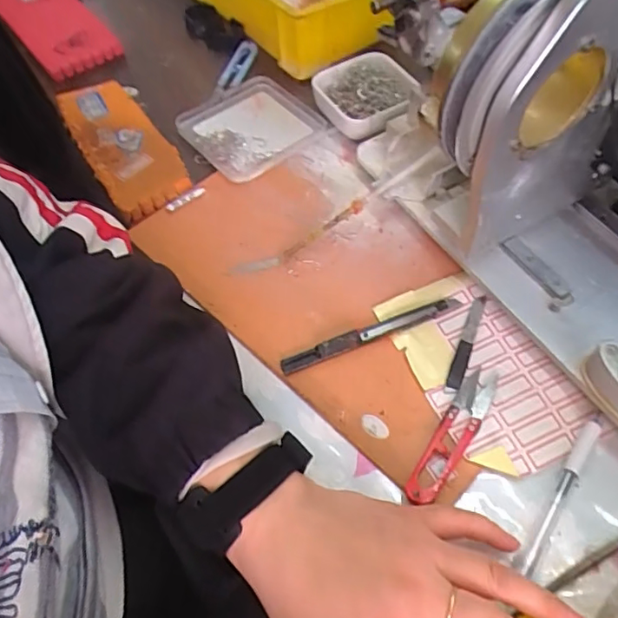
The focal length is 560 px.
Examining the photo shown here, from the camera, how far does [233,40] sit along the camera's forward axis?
1.917 ft

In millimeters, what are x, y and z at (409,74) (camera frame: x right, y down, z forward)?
(93, -218, 517)

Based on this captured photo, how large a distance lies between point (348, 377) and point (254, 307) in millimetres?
90

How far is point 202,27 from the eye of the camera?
601 millimetres

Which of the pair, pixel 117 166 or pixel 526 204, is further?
pixel 117 166

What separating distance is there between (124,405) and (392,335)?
187mm

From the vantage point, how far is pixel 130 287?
1.086 ft

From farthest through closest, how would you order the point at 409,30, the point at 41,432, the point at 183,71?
the point at 183,71
the point at 409,30
the point at 41,432

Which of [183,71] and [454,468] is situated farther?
[183,71]

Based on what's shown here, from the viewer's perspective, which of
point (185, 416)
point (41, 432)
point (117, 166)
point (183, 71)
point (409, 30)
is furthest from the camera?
point (183, 71)

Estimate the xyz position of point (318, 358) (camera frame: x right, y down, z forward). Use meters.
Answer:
(0.007, 0.034, 0.386)

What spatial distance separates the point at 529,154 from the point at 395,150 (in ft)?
0.480

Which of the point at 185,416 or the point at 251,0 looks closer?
the point at 185,416

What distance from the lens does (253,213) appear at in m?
0.467

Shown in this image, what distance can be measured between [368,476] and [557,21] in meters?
0.269

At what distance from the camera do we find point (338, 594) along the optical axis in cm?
27.0

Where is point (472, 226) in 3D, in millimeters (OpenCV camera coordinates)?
(112, -56, 381)

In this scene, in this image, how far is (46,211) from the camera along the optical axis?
33.9 centimetres

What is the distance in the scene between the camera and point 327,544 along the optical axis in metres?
0.289

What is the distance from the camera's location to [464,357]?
15.10 inches

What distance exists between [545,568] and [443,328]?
0.163 metres

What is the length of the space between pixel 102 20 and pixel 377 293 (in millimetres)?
460

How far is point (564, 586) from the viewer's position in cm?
30.8
